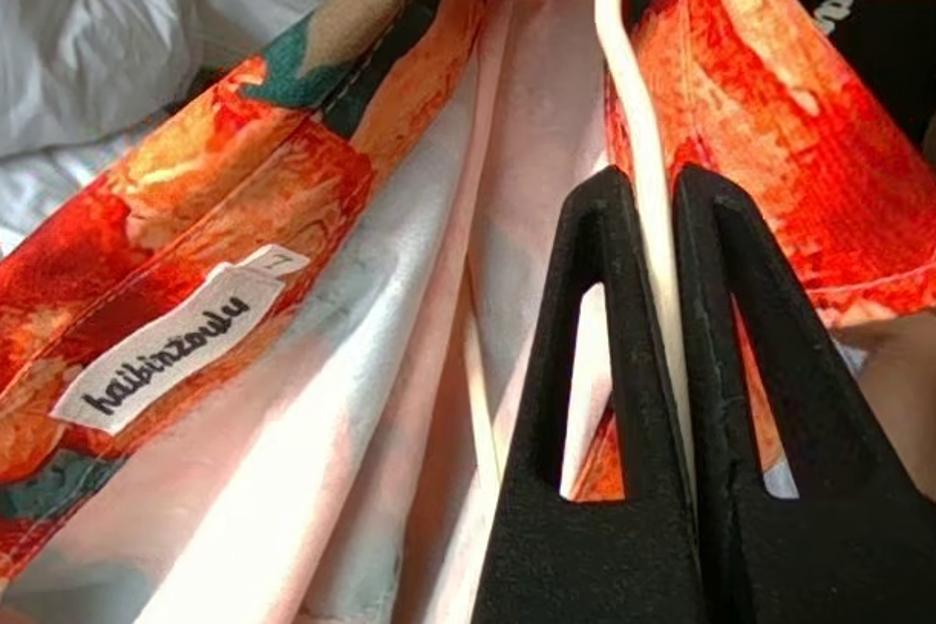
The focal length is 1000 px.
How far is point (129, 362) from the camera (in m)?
0.157
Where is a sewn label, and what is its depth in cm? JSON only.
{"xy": [202, 328], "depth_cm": 15.8}
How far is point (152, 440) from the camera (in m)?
0.168
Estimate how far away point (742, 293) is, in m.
0.105
